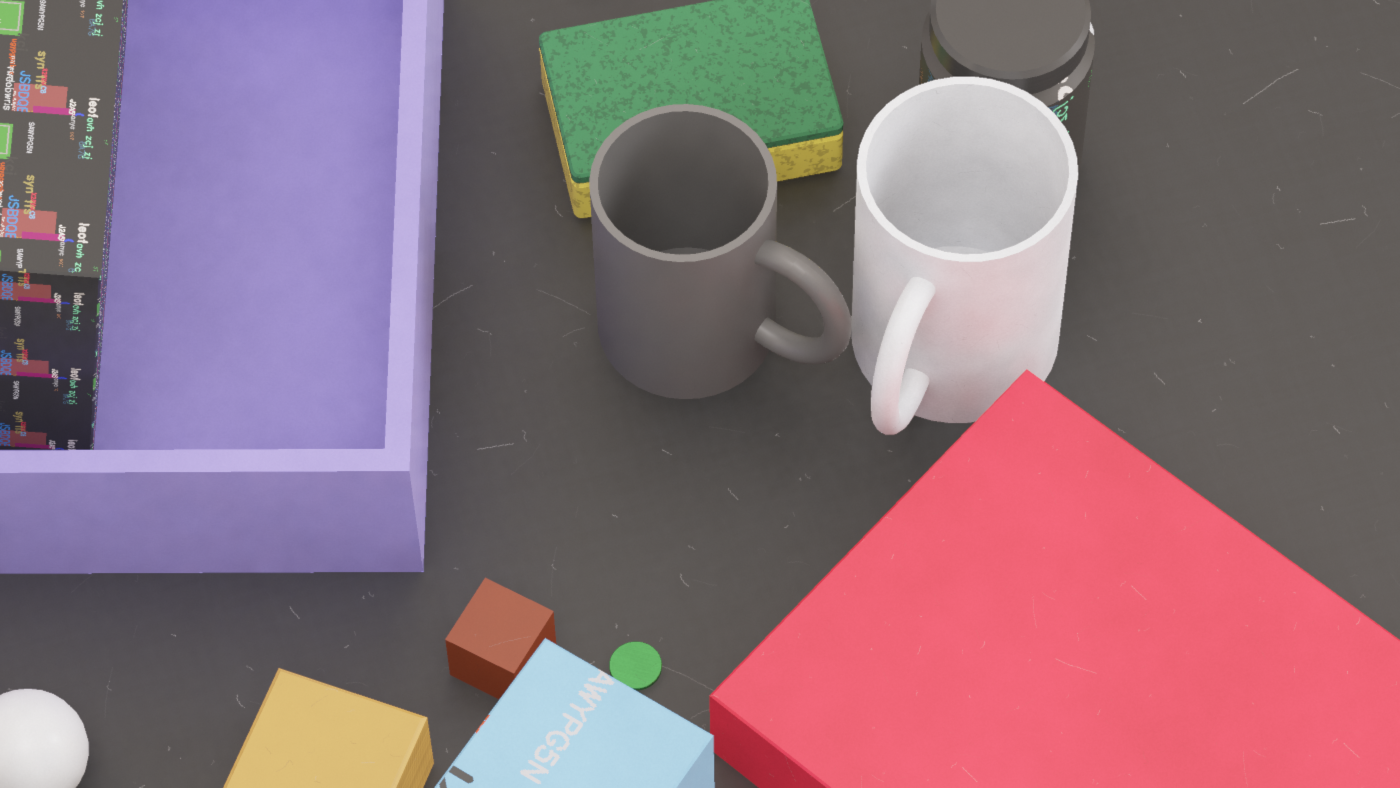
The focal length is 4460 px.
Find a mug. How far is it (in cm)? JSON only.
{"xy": [959, 200], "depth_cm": 165.0}
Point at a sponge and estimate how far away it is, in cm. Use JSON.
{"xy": [695, 66], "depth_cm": 168.7}
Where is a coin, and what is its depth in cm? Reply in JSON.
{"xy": [636, 665], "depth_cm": 159.3}
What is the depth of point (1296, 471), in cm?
163.2
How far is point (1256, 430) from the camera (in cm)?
164.1
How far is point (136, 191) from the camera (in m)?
1.695
